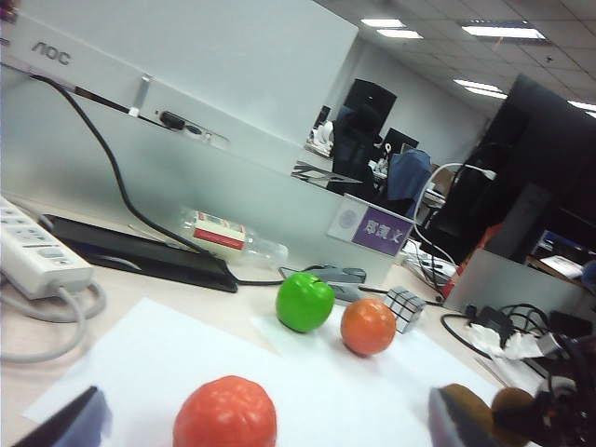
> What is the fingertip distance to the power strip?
about 15.3 inches
